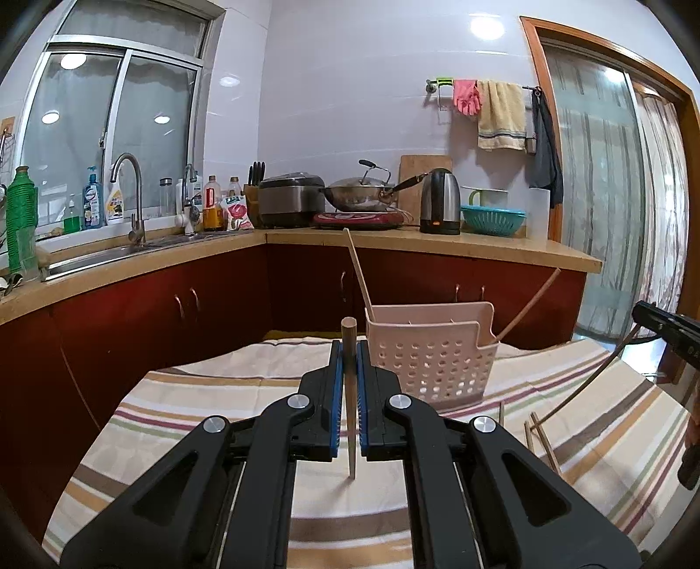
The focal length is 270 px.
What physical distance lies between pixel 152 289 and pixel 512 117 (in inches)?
58.95

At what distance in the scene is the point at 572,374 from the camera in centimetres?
37.3

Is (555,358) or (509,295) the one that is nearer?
(555,358)

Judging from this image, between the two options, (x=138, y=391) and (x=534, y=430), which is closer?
(x=534, y=430)

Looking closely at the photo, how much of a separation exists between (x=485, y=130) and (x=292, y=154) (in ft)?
3.63

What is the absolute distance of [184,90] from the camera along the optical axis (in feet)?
3.62

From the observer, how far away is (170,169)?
3.872ft

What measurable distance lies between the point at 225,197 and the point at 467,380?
124.2cm

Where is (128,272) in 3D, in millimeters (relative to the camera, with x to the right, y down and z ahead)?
(-533, -26, 486)

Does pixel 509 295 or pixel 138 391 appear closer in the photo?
pixel 138 391

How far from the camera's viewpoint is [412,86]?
3.633 ft

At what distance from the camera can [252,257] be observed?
0.93m

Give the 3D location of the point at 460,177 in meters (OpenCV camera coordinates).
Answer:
(0.534, -0.506, 1.153)

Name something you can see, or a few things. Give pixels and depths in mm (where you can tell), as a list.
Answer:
- striped cloth [183,420]: 301 mm
- chopstick [350,394]
- pink basket [431,359]: 315 mm

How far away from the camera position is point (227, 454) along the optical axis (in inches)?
2.01

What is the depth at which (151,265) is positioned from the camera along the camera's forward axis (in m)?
0.55

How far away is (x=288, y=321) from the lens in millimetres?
1048

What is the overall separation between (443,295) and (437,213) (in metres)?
0.28
